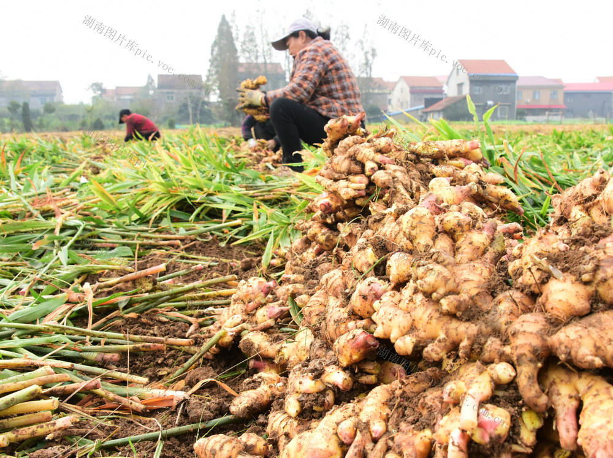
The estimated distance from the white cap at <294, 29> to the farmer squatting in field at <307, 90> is 0.41 m.
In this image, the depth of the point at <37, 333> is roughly 1.71 m.
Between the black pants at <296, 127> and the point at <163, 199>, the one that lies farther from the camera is the black pants at <296, 127>.
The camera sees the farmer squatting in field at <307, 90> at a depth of 3.06 m.
